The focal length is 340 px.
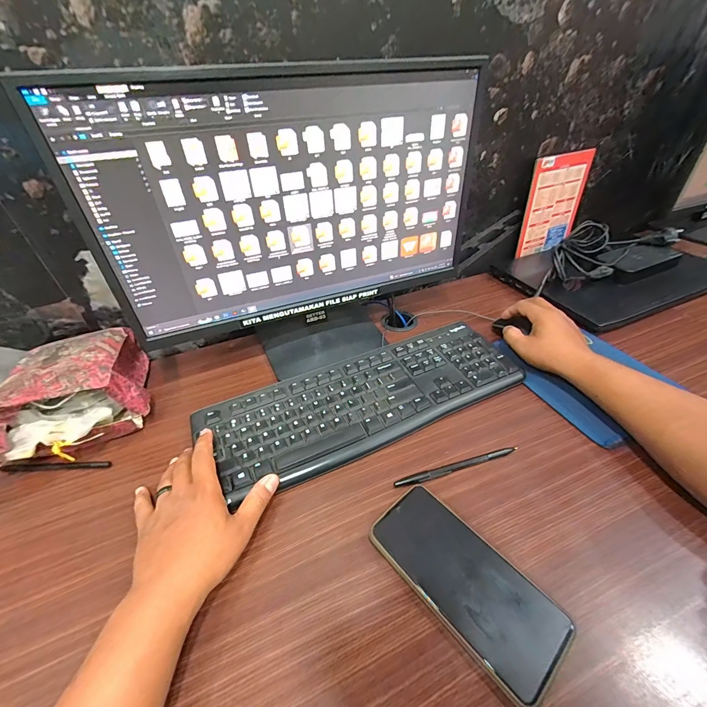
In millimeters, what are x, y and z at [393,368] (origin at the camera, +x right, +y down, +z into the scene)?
(57, 22, 489)

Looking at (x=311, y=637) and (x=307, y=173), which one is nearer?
(x=311, y=637)

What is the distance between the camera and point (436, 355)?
505 millimetres

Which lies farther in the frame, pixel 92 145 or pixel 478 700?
pixel 92 145

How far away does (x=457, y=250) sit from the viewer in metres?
0.566

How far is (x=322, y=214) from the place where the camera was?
44.8 cm

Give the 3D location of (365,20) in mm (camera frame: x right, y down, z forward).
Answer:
(16, -427, 434)

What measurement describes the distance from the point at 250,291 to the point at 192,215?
11.5 centimetres

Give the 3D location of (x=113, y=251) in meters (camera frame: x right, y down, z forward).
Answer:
(-0.271, -0.115, 0.383)

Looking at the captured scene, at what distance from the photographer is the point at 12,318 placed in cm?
47.2

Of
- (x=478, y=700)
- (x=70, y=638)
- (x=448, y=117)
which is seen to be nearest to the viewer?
(x=478, y=700)

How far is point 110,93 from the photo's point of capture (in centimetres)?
31.3

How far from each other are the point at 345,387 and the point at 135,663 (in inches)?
12.54

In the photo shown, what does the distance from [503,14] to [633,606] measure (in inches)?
28.86

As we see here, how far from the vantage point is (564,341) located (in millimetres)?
444

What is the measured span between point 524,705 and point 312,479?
0.245m

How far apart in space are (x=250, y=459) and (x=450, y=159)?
0.477 meters

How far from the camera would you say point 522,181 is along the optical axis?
2.173ft

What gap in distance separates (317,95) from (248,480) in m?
0.429

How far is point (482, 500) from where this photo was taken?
14.06 inches

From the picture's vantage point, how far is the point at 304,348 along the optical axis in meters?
0.556

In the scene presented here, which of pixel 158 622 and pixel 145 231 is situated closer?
pixel 158 622

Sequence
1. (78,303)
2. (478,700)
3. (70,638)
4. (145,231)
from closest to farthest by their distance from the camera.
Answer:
1. (478,700)
2. (70,638)
3. (145,231)
4. (78,303)
